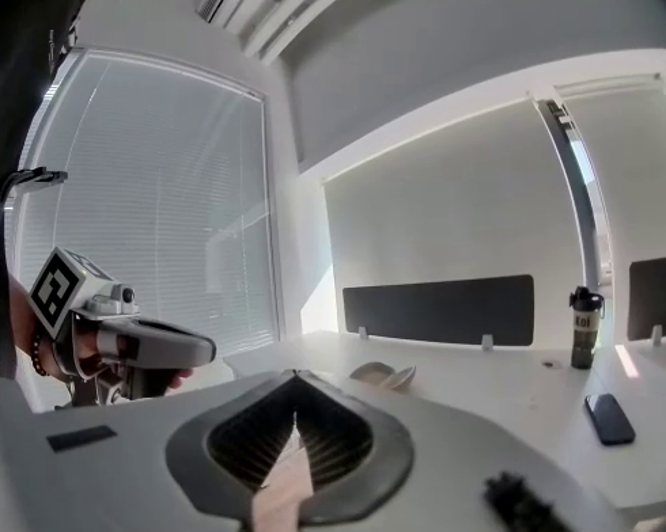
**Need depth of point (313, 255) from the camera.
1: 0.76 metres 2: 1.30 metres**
2: 1.30 metres

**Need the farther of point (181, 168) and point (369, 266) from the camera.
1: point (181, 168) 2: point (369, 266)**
2: point (369, 266)

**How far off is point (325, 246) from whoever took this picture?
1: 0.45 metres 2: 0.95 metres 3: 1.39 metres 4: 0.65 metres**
3: 1.39 metres

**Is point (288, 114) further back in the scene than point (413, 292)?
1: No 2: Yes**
2: Yes

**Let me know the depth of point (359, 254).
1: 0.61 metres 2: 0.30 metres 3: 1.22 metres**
3: 1.22 metres

